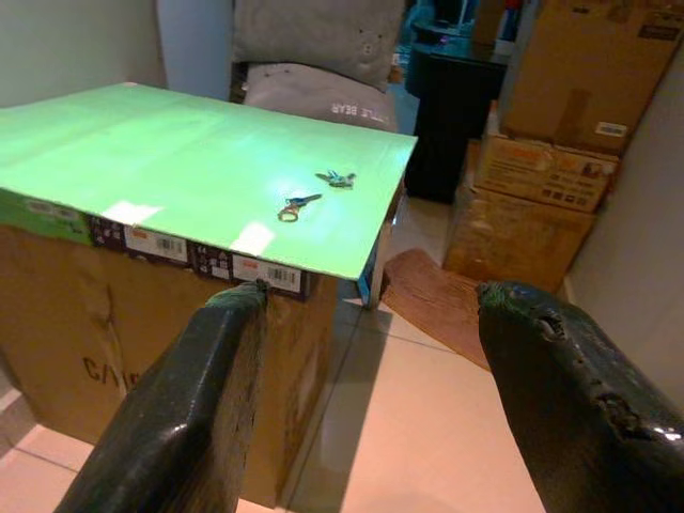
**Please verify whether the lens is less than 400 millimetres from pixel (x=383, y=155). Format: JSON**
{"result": false}

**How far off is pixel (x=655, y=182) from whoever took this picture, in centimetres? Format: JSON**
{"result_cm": 88.0}

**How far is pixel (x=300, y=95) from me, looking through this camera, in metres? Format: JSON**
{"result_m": 1.055}

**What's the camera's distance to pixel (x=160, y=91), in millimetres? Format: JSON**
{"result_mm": 886}

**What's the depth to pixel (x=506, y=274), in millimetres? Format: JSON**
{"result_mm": 1241}

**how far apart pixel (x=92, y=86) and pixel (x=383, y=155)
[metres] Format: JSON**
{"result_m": 0.601}

